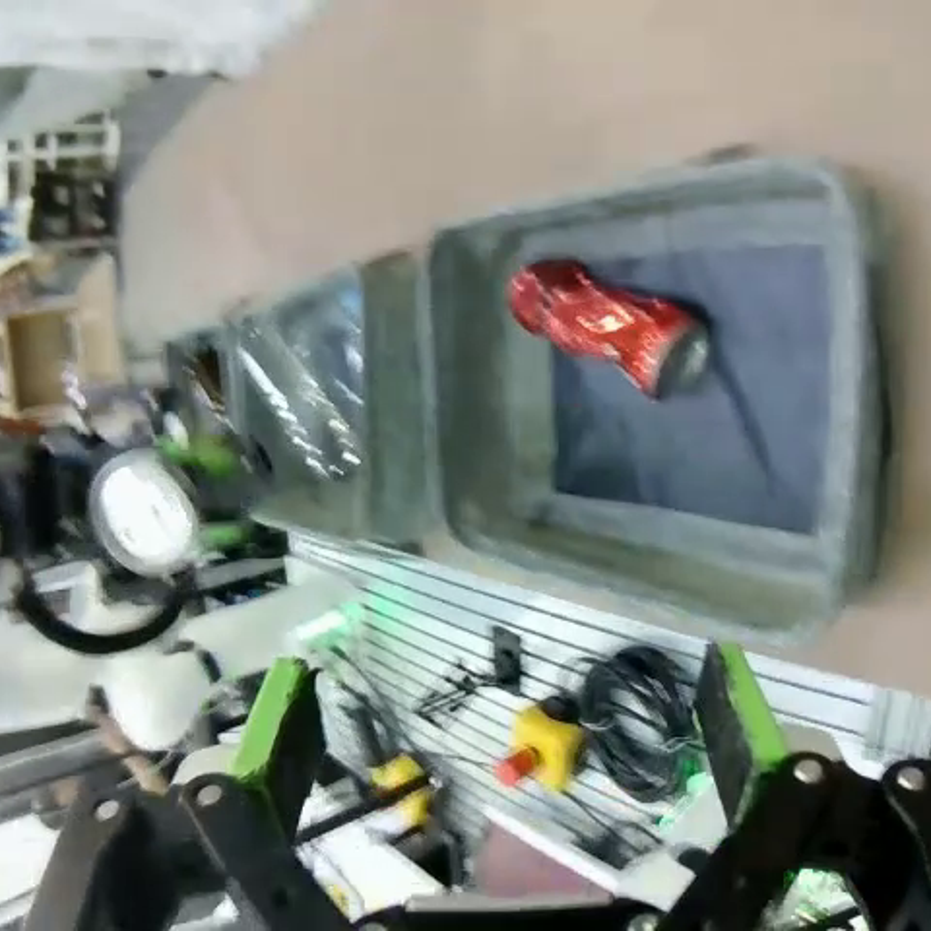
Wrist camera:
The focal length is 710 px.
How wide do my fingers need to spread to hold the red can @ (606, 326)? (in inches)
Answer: 1.7 in
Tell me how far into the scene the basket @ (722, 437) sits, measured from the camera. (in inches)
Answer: 15.7 in
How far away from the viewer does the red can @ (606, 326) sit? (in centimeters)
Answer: 39.9 cm
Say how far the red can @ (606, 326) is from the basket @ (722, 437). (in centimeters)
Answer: 9.4 cm
